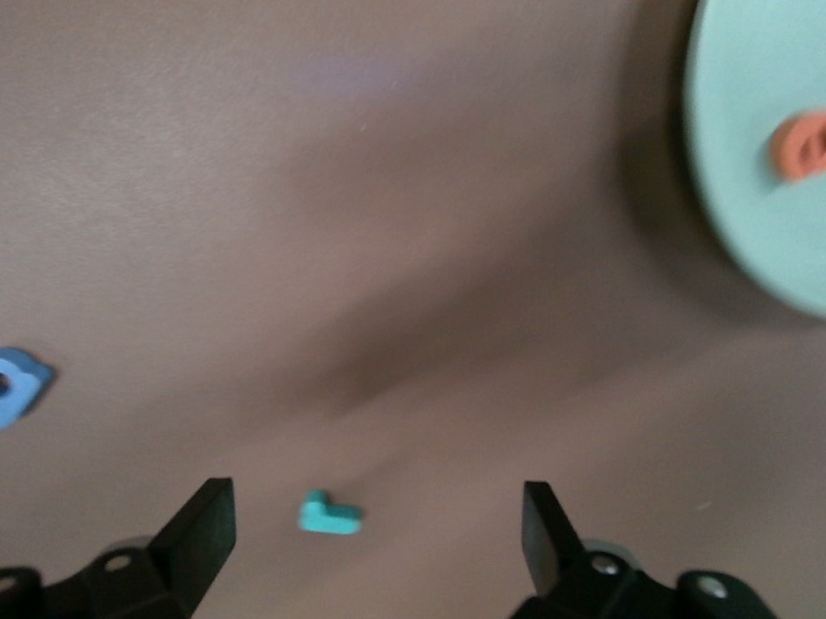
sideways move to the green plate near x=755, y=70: Right 13.9 centimetres.
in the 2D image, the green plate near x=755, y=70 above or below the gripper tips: Above.
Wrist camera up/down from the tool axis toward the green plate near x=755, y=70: Up.
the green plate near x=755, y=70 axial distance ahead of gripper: 3.8 centimetres.
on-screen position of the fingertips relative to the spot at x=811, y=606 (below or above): Above.
